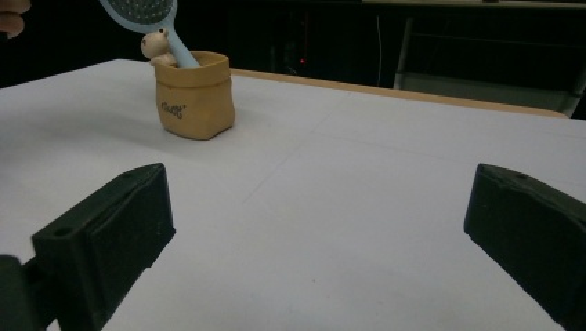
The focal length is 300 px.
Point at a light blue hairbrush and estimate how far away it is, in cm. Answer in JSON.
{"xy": [143, 15], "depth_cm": 30.6}
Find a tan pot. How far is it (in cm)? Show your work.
Location: (194, 88)
Edges: (156, 99), (230, 92)
Span in the image = √((230 − 156)² + (99 − 92)²) = 74 px
Actual span ≈ 7.6 cm
Depth = focal length × actual span ÷ span in the image = 300 × 7.6 ÷ 74 = 30.8 cm
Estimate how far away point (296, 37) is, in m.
1.874
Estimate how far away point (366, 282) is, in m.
0.167
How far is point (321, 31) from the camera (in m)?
1.724
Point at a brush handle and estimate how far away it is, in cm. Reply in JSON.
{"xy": [185, 59], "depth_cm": 30.1}
